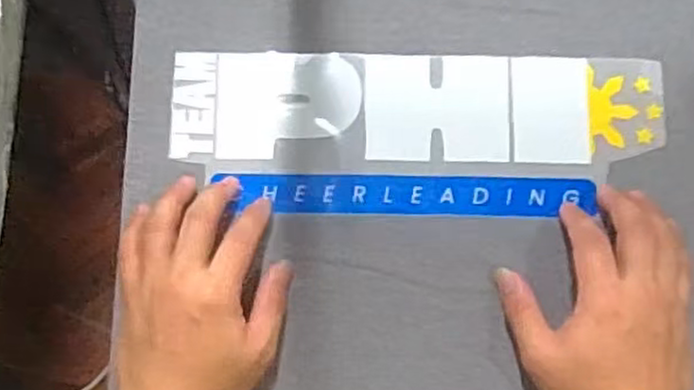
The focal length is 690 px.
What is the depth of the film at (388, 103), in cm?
47.5
